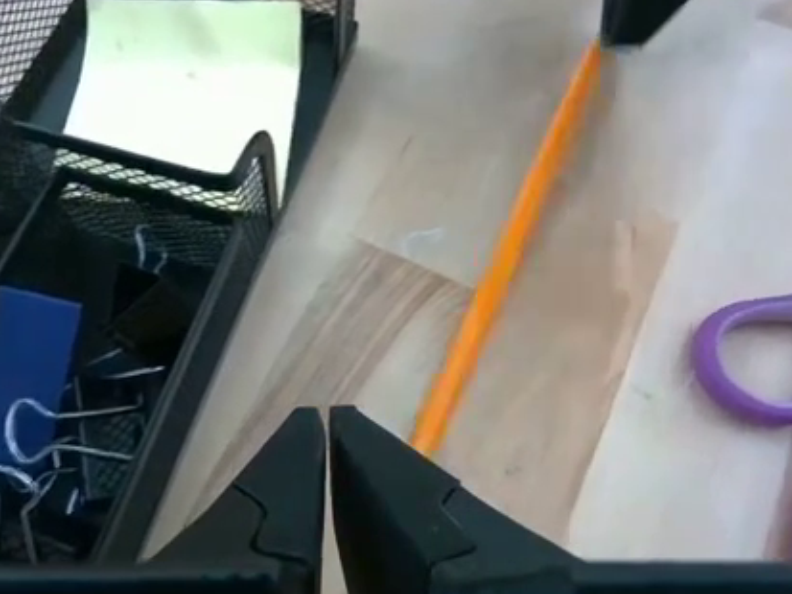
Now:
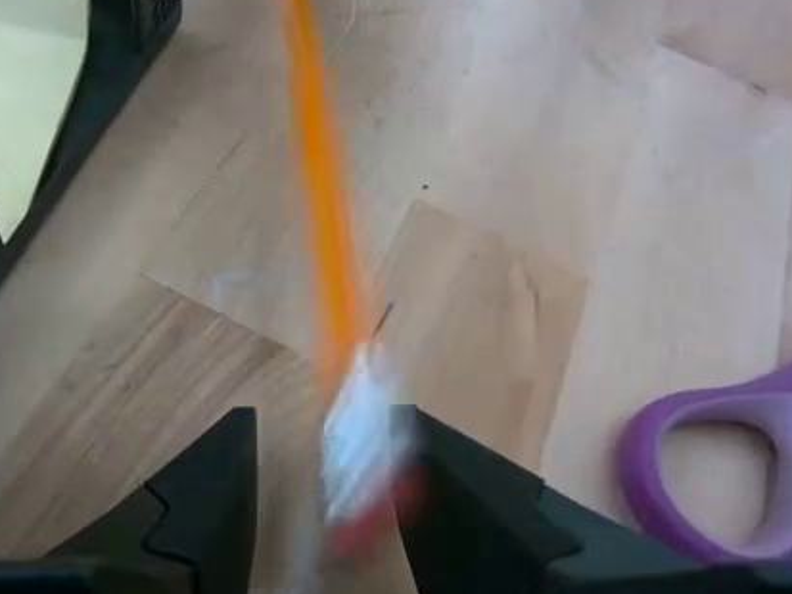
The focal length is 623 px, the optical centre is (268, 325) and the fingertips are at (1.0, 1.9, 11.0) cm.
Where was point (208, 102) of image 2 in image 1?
[386, 101]
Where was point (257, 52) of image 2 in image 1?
[420, 60]
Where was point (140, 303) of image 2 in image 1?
[353, 255]
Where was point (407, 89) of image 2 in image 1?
[538, 84]
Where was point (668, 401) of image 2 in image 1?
[730, 307]
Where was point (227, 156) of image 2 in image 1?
[405, 144]
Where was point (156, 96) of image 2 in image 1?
[348, 101]
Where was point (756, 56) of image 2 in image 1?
out of view
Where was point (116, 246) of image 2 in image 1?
[334, 216]
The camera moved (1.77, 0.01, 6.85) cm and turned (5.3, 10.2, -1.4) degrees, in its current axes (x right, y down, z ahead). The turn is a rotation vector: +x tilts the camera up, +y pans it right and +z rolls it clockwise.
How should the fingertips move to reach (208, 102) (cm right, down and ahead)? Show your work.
Match in image 1: (386, 101)
Lens distortion: small
With the camera's turn undone = (386, 101) rotated by (-5.3, -10.2, 1.4) degrees = (276, 169)
Shift in x = 276 - 208 = 68 px
Pixels from centre = 276 - 268 = 8 px
Depth = (focal length · move right - pixels from centre · move ahead) / shift = (623 · 1.77 - 8 · 6.85) / 68 = (1102.71 - 54.8) / 68 = 1047.91 / 68 = 15.4 cm
Right of the camera = (x - centre x) · depth / focal length = (208 - 268) · 15.4 / 623 = -1.5 cm
Down from the camera = (y - centre y) · depth / focal length = (102 - 325) · 15.4 / 623 = -5.5 cm
From the fingertips = (right, down, depth) - fingertips = (-1.5, -5.5, 15.4) - (1.0, 1.9, 11.0) = (-2.5, -7.4, 4.4) cm
Between the fingers? no
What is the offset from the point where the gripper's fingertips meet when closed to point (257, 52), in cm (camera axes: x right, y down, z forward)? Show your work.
Match in image 1: (420, 60)
Lens distortion: small
With the camera's turn undone = (420, 60) rotated by (-5.3, -10.2, 1.4) degrees = (308, 134)
Shift in y = 134 - 52 = 82 px
Pixels from centre = 134 - 325 = -191 px
Depth = (focal length · move down - pixels from centre · move ahead) / shift = (623 · 0.01 - (-191) · 6.85) / 82 = (6.23 - (-1308.35)) / 82 = 1314.58 / 82 = 16.0 cm
Right of the camera = (x - centre x) · depth / focal length = (257 - 268) · 16.0 / 623 = -0.3 cm
Down from the camera = (y - centre y) · depth / focal length = (52 - 325) · 16.0 / 623 = -7.0 cm
From the fingertips = (right, down, depth) - fingertips = (-0.3, -7.0, 16.0) - (1.0, 1.9, 11.0) = (-1.3, -8.9, 5.0) cm
Between the fingers? no
